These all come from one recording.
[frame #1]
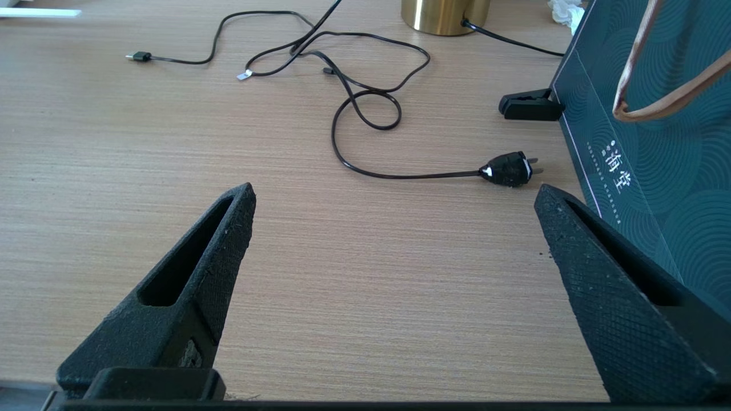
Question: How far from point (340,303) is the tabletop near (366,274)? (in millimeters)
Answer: 32 mm.

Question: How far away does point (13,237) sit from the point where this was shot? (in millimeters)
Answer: 310 mm.

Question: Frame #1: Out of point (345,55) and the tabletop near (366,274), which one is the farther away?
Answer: Point (345,55).

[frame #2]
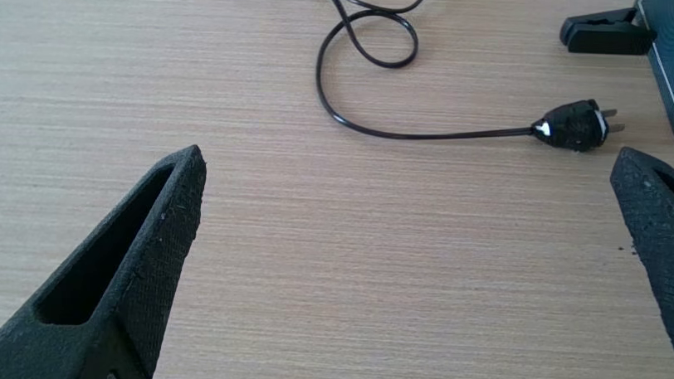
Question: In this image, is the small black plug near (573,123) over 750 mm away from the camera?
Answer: Nope.

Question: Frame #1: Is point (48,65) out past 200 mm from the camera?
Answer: Yep.

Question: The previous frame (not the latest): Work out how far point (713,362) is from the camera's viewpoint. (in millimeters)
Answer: 62 mm.

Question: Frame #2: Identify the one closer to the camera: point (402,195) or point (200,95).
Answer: Point (402,195).

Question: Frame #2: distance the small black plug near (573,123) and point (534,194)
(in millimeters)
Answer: 53 mm.

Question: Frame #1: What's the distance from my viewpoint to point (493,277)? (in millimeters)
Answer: 293 mm.

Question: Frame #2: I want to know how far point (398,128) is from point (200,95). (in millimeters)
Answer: 139 mm.

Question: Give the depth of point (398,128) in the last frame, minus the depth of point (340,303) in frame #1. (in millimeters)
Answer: 72 mm.

